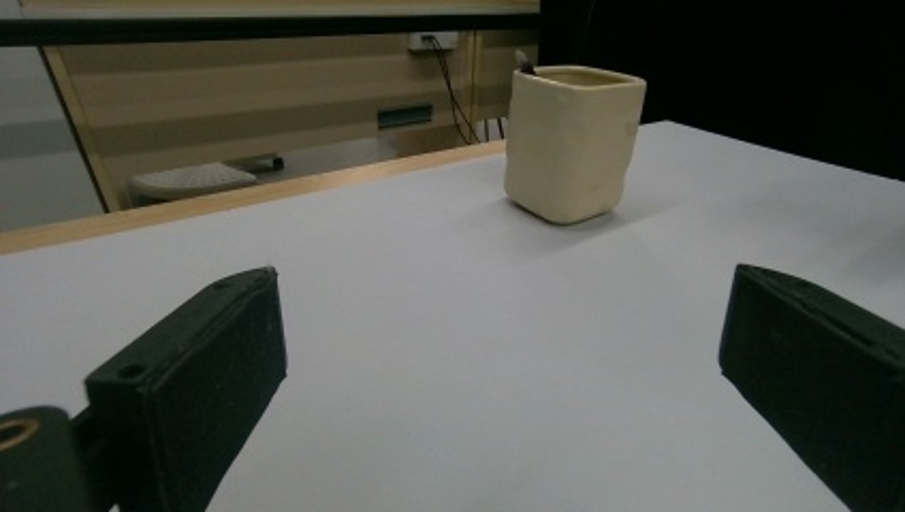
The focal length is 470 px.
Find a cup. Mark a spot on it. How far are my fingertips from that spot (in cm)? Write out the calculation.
Where the fingertips would meet: pixel (492, 287), depth ≈ 11.4 cm
Cup: pixel (577, 103), depth ≈ 31.3 cm
Forward = object depth - fingertip depth = 31.3 - 11.4 = 19.9 cm
Right of the fingertips ≈ 7.4 cm
Down from the fingertips ≈ -11.1 cm
Distance = √(forward² + right² + down²) = √(19.9² + 7.4² + (-11.1)²) = 24.0 cm
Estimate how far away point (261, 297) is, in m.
0.08
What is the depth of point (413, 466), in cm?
18.4
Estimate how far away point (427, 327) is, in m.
0.26
